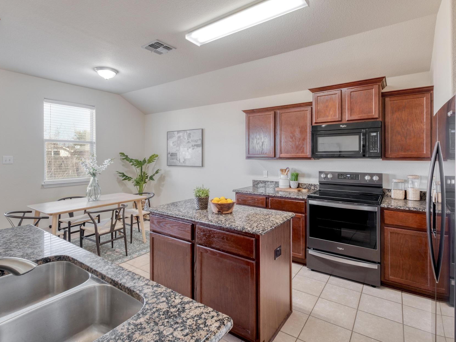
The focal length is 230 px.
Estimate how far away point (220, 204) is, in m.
2.115
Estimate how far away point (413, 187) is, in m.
2.691
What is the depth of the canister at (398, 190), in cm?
283.4
